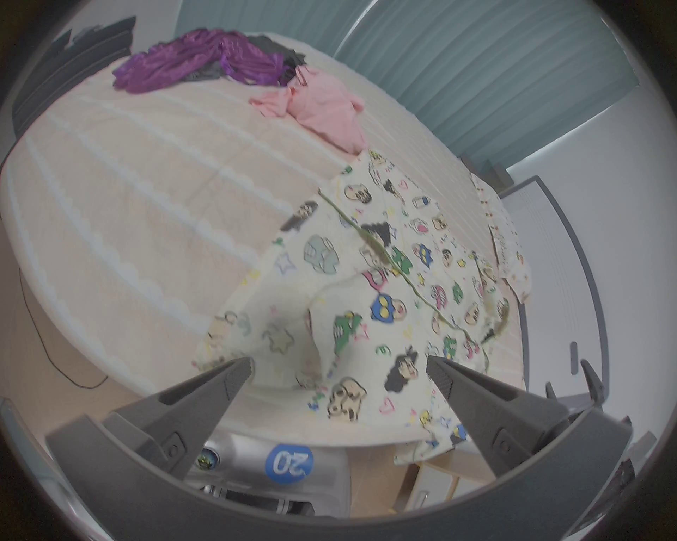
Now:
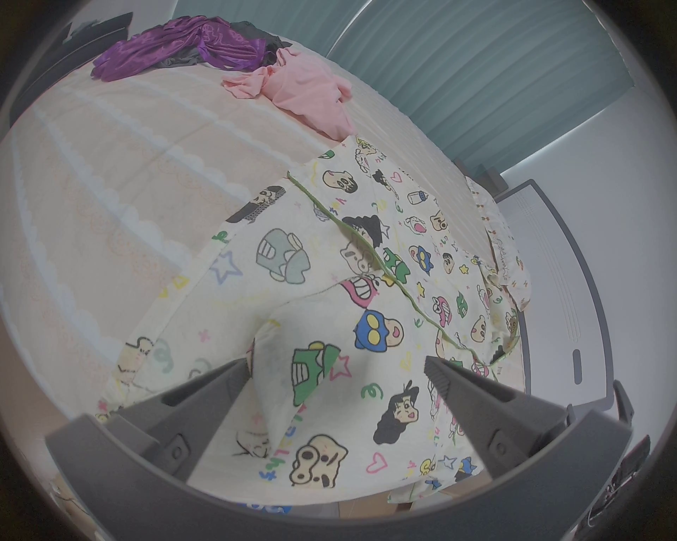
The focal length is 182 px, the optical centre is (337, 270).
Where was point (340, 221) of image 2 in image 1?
[359, 227]
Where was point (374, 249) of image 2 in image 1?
[385, 248]
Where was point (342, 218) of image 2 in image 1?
[361, 225]
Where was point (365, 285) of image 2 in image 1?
[378, 275]
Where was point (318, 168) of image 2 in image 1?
[341, 184]
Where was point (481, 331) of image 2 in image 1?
[474, 316]
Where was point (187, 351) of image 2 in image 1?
[262, 319]
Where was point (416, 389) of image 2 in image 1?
[415, 353]
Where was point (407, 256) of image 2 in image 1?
[410, 252]
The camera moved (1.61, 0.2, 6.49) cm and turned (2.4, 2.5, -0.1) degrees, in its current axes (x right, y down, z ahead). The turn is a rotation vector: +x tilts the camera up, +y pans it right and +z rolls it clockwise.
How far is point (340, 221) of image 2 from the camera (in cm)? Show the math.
Match in image 1: (359, 227)
Lens distortion: small
Corrected for the turn = (359, 227) rotated by (-2.4, -2.5, 0.1) degrees = (351, 235)
Disparity in y = 235 − 221 = 14 px
Pixels from centre = 235 − 270 = -35 px
Depth = (focal length × move down − pixels from centre × move ahead) / disparity = (182 × 0.2 − (-35) × 6.49) / 14 = (36.4 − (-227.15)) / 14 = 263.55 / 14 = 18.8 cm
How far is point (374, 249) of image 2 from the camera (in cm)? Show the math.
Match in image 1: (385, 248)
Lens distortion: small
Corrected for the turn = (385, 248) rotated by (-2.4, -2.5, 0.1) degrees = (376, 256)
Disparity in y = 256 − 249 = 7 px, too small to triangulate
Depth ≈ 18.1 cm
